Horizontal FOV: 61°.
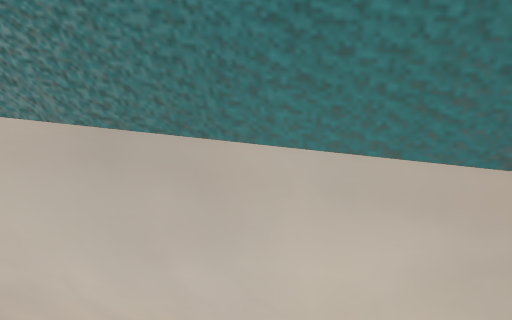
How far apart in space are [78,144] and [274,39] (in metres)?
0.30

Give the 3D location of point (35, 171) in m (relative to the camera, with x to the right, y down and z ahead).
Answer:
(-0.239, 0.012, 0.475)

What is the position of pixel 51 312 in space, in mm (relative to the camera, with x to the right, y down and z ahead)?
(-355, 265, 759)

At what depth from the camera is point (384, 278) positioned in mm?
439

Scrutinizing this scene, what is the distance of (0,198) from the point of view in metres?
0.54

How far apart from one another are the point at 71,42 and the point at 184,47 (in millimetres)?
59

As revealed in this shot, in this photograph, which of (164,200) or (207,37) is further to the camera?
(164,200)

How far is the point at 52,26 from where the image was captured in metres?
0.21

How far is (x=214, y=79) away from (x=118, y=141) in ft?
0.76

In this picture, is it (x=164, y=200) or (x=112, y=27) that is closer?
(x=112, y=27)

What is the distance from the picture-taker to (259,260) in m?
0.48

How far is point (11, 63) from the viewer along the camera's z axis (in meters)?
0.23

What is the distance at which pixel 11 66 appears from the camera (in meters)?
0.23

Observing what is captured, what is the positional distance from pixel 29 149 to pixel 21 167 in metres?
0.04

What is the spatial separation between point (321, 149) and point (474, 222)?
211 mm

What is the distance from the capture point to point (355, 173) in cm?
35.4

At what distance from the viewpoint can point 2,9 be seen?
20.7 cm

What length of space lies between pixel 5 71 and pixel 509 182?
337 millimetres

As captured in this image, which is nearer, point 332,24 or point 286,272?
point 332,24

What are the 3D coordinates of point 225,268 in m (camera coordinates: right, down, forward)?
(-0.035, 0.126, 0.507)

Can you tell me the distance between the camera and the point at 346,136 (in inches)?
8.03

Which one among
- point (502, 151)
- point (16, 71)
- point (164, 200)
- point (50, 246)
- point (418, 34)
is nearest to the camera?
point (418, 34)

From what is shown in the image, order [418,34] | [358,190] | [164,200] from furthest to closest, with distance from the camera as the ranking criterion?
[164,200] > [358,190] > [418,34]
